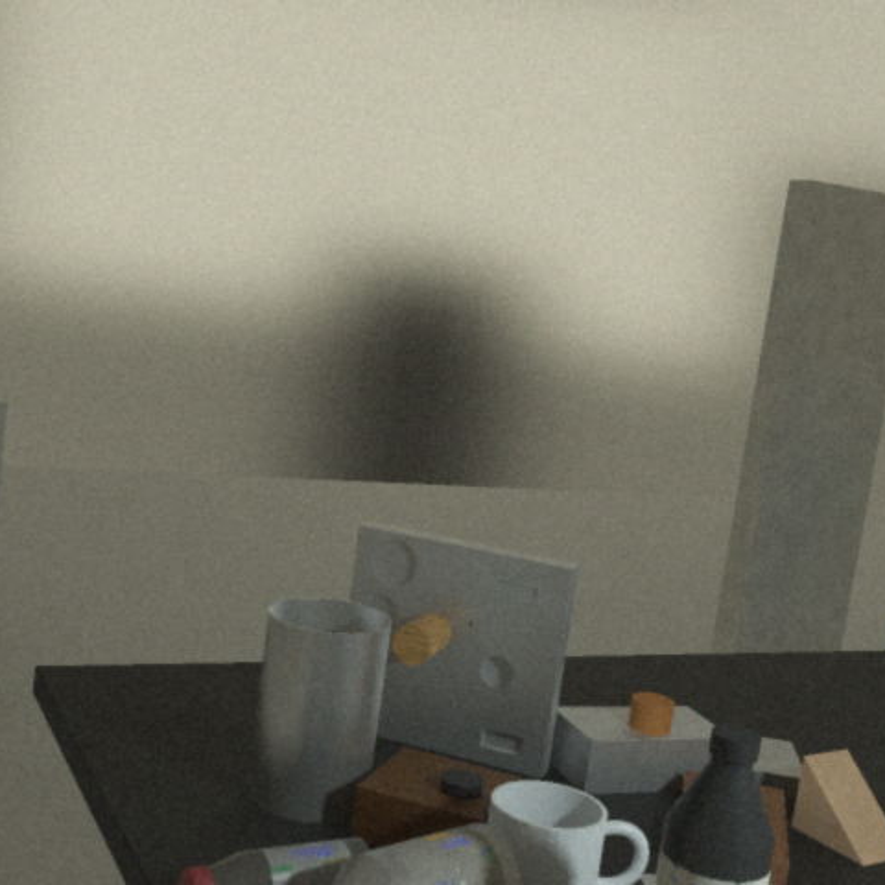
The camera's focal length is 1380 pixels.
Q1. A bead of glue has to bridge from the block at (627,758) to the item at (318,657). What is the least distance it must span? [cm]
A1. Approximately 20cm

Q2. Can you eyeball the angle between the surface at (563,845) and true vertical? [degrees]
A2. Approximately 0 degrees

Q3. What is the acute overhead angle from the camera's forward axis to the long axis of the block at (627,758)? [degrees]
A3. Approximately 67 degrees

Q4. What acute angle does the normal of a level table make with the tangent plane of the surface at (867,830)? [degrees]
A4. Approximately 51 degrees

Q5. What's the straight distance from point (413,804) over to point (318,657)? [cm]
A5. Approximately 13cm

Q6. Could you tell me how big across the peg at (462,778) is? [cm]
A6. Approximately 3cm

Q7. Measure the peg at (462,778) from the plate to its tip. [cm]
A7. Approximately 1cm

